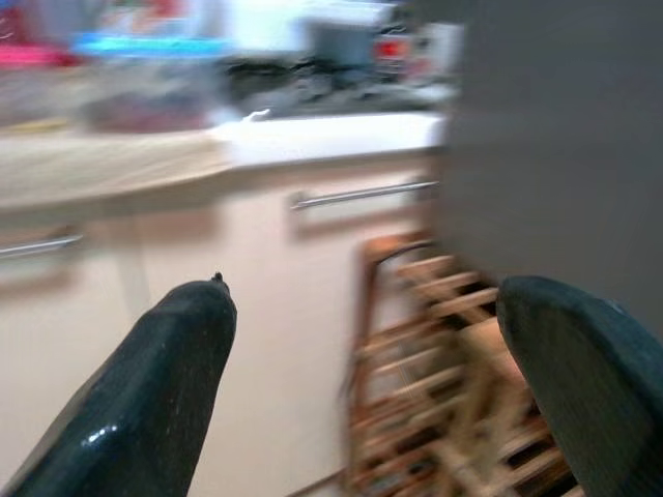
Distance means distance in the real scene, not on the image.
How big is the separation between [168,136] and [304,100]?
0.208 metres

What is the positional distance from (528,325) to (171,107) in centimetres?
40.6

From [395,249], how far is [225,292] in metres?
0.499

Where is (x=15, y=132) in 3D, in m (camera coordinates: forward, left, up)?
(0.377, 0.289, 0.107)

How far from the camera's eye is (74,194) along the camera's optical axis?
0.370 meters

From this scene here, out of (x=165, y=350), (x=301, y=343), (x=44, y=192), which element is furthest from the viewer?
(x=301, y=343)

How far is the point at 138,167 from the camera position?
1.273 ft

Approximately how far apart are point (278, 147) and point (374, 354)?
0.366 m

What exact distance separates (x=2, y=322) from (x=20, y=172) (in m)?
0.165

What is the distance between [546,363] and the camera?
0.268 ft

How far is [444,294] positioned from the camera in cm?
51.0

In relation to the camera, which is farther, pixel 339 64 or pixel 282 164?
pixel 339 64

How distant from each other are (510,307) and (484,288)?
0.431m

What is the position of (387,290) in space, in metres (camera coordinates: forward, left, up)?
(0.621, -0.077, -0.059)

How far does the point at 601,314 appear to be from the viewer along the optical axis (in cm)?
7.3

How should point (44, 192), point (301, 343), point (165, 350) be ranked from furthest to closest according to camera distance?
point (301, 343) > point (44, 192) > point (165, 350)

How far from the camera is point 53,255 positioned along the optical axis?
0.408 m

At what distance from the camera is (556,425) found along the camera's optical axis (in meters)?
0.078

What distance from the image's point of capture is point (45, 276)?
414 mm

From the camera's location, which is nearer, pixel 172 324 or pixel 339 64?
pixel 172 324

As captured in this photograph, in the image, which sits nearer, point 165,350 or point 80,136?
point 165,350

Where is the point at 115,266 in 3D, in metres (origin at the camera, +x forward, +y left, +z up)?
(0.444, 0.232, -0.017)

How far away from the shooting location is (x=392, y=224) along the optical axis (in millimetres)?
605
